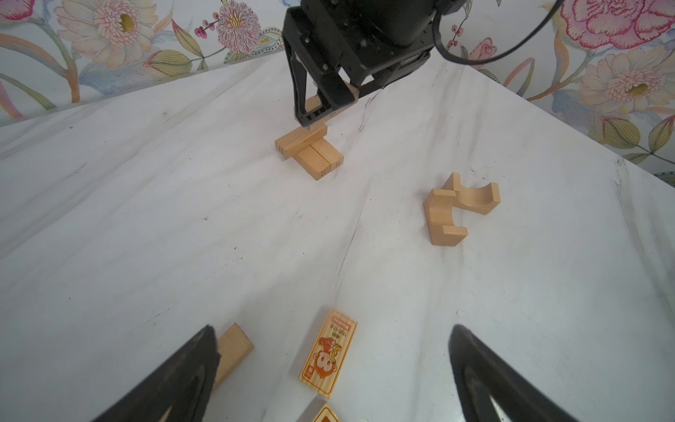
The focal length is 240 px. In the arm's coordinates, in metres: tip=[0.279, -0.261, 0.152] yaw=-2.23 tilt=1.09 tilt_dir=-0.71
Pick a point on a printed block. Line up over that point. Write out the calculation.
Printed block: at (327, 352)
Spot straight below the gripper: (317, 365)
Gap right in the image ~ 0.008 m
Gap up in the image ~ 0.009 m
Image right, in the arm's axes = (cos(yaw), sin(yaw)) = (cos(-2.23), sin(-2.23)) = (-0.612, -0.790)
Image up, in the arm's axes = (-sin(yaw), cos(yaw)) = (0.790, -0.612)
Move = gap right * image right + gap up * image up = 0.008 * (-0.612, -0.790) + 0.009 * (0.790, -0.612) = (0.002, -0.012) m
Target = tip + move = (0.279, -0.261) + (0.002, -0.012) = (0.281, -0.273) m
Length of the move = sqrt(0.002**2 + (-0.012)**2) = 0.012 m
Lined up to begin with (within 0.02 m)? 0.012 < 0.02, so yes
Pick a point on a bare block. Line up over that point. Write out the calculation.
Bare block: at (234, 347)
Spot straight below the gripper: (317, 365)
Gap right in the image ~ -0.070 m
Gap up in the image ~ 0.012 m
Image right, in the arm's axes = (cos(yaw), sin(yaw)) = (cos(-2.23), sin(-2.23)) = (-0.612, -0.790)
Image up, in the arm's axes = (-sin(yaw), cos(yaw)) = (0.790, -0.612)
Move = gap right * image right + gap up * image up = -0.070 * (-0.612, -0.790) + 0.012 * (0.790, -0.612) = (0.052, 0.048) m
Target = tip + move = (0.279, -0.261) + (0.052, 0.048) = (0.331, -0.213) m
Length of the move = sqrt(0.052**2 + 0.048**2) = 0.071 m
Lined up to begin with (within 0.02 m)? 0.071 >= 0.02, so no
